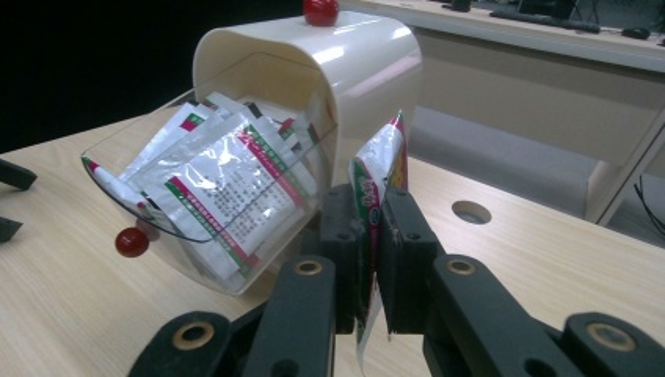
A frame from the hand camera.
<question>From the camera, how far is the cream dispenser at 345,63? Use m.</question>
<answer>0.209 m.</answer>
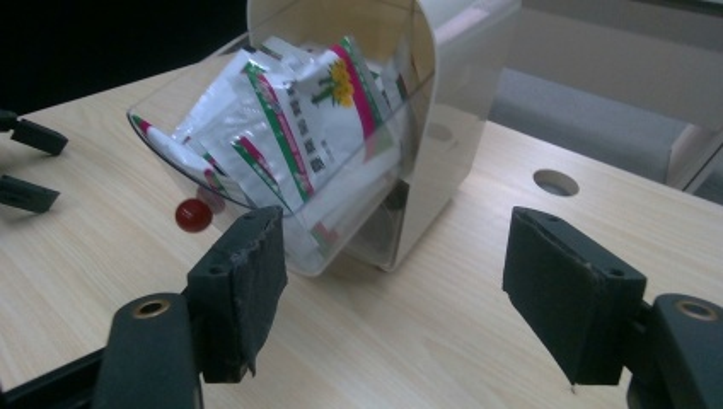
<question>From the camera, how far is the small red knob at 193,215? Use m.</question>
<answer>0.176 m.</answer>
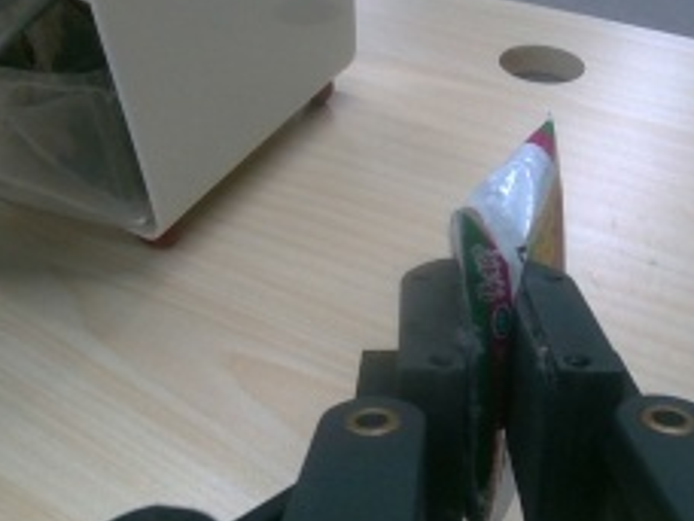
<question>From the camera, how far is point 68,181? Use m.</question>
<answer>0.236 m.</answer>
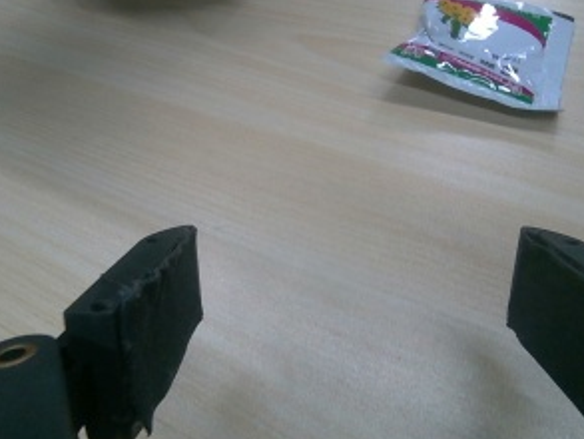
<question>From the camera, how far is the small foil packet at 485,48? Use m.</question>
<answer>0.177 m.</answer>
